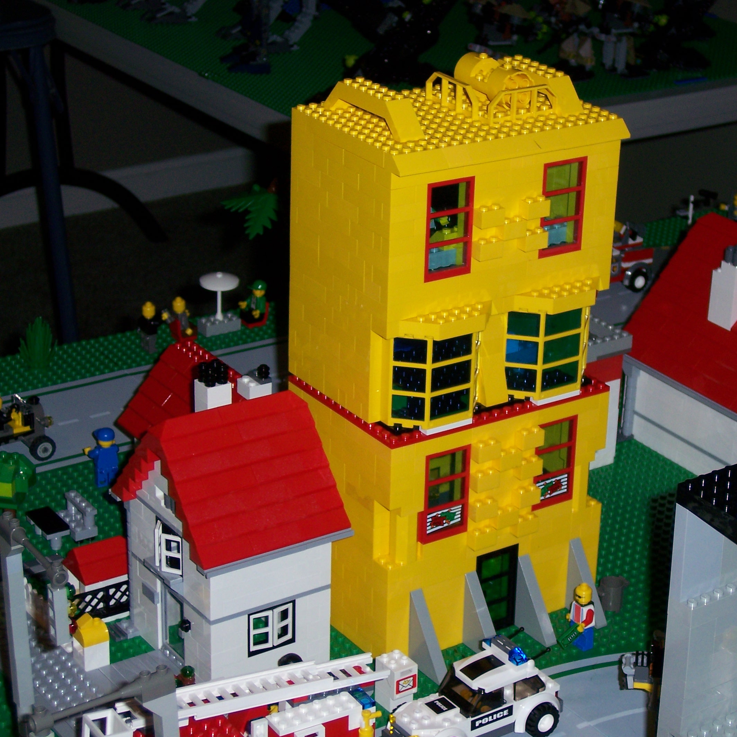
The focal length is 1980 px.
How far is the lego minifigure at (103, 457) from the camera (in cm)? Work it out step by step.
Edges: (94, 430), (108, 486)
Real span ≈ 4.0 cm
Span in the image = sqrt((108 - 94)^2 + (486 - 430)^2) = 58 px
Depth = focal length * real span / span in the image = 1980 * 4.0 / 58 = 136.6 cm
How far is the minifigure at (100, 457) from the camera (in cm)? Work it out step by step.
Edges: (95, 429), (109, 485)
Real span ≈ 4.0 cm
Span in the image = sqrt((109 - 95)^2 + (485 - 429)^2) = 58 px
Depth = focal length * real span / span in the image = 1980 * 4.0 / 58 = 136.6 cm
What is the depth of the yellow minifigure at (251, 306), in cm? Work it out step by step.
Edges: (256, 280), (261, 325)
Real span ≈ 3.8 cm
Span in the image = sqrt((261 - 256)^2 + (325 - 280)^2) = 45 px
Depth = focal length * real span / span in the image = 1980 * 3.8 / 45 = 167.2 cm
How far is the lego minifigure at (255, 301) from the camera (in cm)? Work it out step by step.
Edges: (255, 280), (259, 325)
Real span ≈ 3.8 cm
Span in the image = sqrt((259 - 255)^2 + (325 - 280)^2) = 45 px
Depth = focal length * real span / span in the image = 1980 * 3.8 / 45 = 167.2 cm
